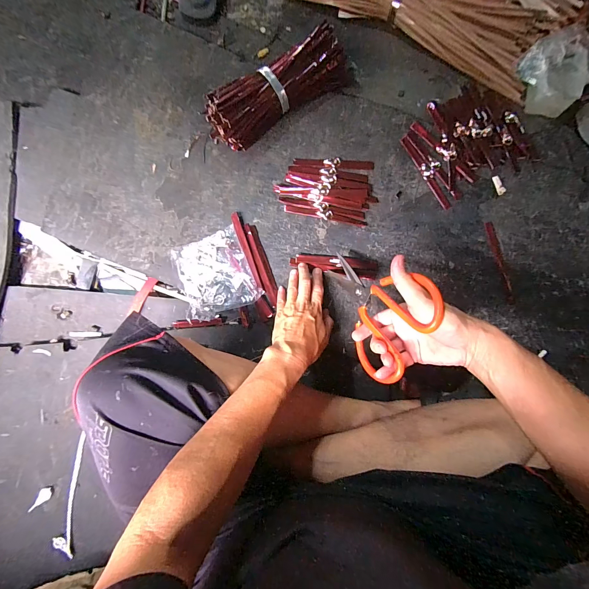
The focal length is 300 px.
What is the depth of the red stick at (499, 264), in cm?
51.0
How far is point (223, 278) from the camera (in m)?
0.504
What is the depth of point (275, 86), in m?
0.488
